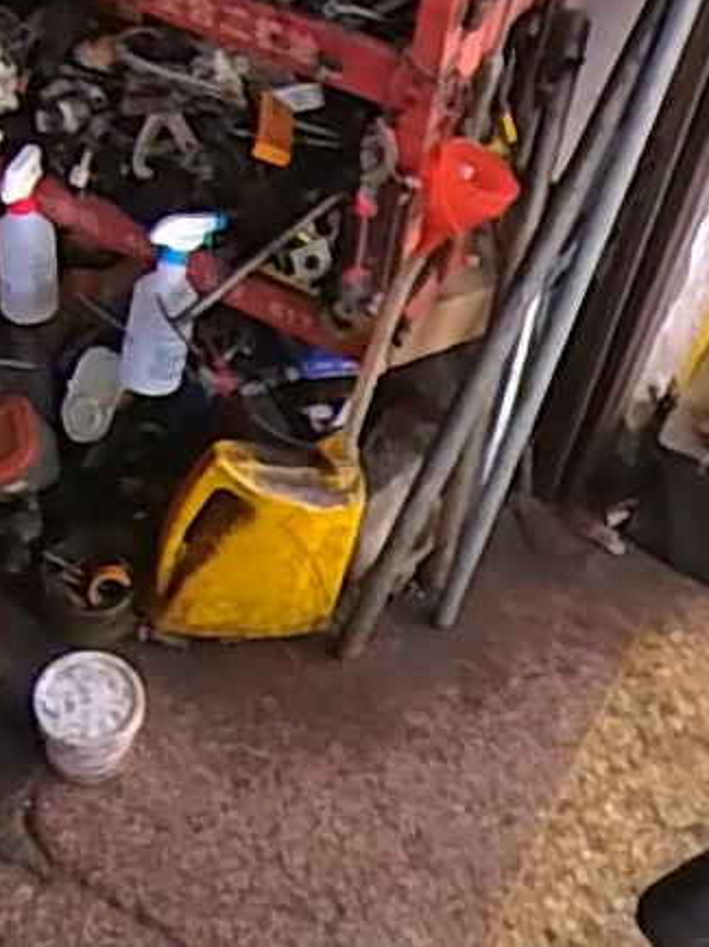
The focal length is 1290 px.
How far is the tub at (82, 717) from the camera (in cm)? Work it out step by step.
Edges: (88, 650), (88, 783)
Physical size ≈ 15.0 cm
Size in the image = 783 − 650 = 133 px
Depth = focal length × physical size ÷ size in the image = 1290 × 15.0 ÷ 133 = 145.5 cm
